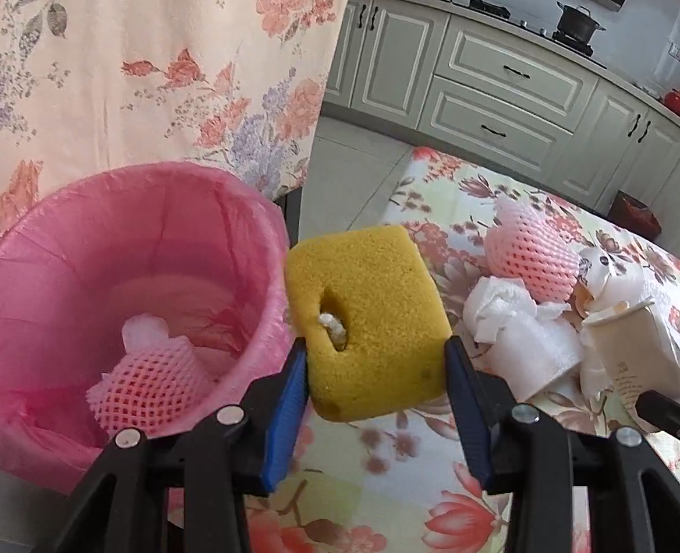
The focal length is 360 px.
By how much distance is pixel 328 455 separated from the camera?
210 millimetres

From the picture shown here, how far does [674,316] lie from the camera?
327mm

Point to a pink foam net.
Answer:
[147,384]

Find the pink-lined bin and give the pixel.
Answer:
(60,283)

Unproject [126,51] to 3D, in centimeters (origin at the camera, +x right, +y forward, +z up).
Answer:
(-20.4, 23.8, 19.9)

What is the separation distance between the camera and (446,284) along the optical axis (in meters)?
0.319

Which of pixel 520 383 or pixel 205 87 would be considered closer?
pixel 520 383

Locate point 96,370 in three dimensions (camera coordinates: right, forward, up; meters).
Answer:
(-0.252, 0.298, -0.098)

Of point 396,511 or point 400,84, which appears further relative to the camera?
point 400,84

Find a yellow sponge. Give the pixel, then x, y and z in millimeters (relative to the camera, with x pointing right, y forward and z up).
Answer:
(368,318), at (10, 120, -14)

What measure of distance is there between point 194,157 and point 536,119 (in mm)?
1571

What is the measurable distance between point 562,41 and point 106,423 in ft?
6.649

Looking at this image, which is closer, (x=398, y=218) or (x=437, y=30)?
(x=398, y=218)

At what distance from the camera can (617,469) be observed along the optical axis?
0.163ft

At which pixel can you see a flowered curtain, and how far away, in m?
(118, 21), 0.209 m

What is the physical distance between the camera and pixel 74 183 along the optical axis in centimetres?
23.2

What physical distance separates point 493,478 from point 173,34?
0.395 metres

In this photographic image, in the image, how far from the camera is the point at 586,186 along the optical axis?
144.0 cm

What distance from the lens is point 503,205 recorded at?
0.992 ft

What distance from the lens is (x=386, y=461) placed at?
211 mm

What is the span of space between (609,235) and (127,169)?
606 mm
